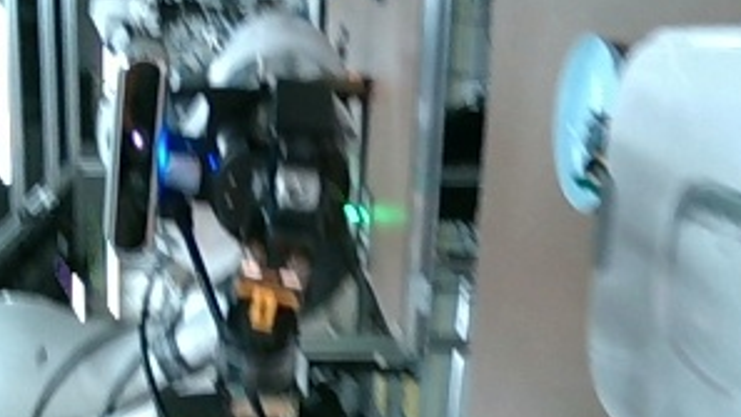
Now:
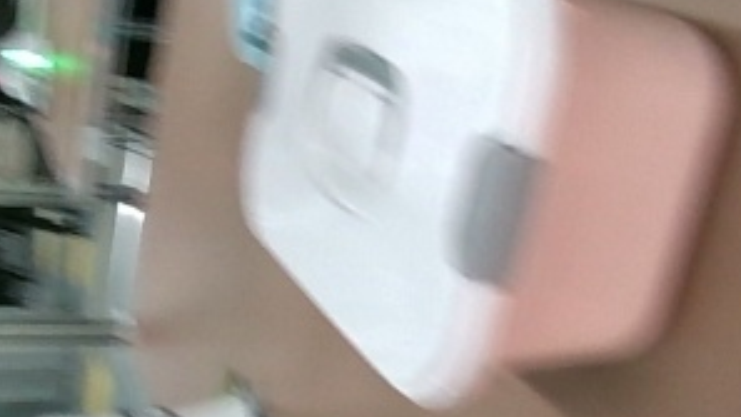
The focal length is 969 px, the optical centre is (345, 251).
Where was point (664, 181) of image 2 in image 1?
out of view
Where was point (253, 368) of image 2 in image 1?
out of view
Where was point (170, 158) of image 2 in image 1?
[499, 309]
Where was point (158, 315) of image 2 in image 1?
out of view
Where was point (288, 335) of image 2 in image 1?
out of view
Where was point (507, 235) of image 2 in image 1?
out of view
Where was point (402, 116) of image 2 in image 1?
out of view
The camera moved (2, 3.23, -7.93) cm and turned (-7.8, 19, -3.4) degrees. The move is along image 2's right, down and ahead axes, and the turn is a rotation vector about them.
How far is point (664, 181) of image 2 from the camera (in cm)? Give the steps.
In image 1: out of view, so can't triangulate
Depth ≈ 50.3 cm
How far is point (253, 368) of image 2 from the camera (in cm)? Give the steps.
In image 1: out of view, so can't triangulate
Depth ≈ 112.2 cm
